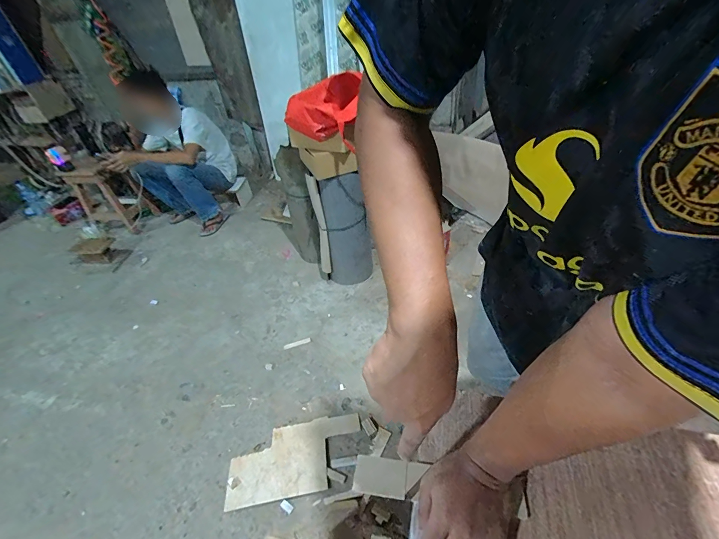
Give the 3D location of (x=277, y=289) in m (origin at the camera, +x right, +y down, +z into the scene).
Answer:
(-0.431, 0.107, 1.766)

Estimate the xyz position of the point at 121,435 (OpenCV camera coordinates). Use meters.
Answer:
(-0.887, 0.618, 1.245)

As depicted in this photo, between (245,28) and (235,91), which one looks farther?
(235,91)

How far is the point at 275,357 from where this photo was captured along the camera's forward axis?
4.768 ft

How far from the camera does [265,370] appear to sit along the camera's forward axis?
4.610 ft

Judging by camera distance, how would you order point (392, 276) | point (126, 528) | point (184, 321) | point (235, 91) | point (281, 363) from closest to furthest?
point (392, 276)
point (126, 528)
point (281, 363)
point (184, 321)
point (235, 91)

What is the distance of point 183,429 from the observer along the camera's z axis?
49.21 inches

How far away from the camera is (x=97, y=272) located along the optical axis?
6.437ft

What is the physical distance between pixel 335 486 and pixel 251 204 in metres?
1.92

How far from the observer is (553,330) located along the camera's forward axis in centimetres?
39.9

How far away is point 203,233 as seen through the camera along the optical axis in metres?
2.21

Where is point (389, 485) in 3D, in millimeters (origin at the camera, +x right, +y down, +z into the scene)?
(38, 272, 422)

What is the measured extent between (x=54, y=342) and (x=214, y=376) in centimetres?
86.1

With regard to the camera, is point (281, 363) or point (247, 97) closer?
point (281, 363)

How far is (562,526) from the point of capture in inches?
15.17

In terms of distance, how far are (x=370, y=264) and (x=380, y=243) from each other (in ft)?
4.79

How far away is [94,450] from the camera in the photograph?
4.020 feet

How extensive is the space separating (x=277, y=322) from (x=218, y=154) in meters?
1.28

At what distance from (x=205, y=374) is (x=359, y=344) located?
66.2cm

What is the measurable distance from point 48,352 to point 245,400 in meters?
1.02

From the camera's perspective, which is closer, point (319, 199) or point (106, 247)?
point (319, 199)

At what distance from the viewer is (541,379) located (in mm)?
294

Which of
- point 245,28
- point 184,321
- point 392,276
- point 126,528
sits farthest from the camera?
point 245,28
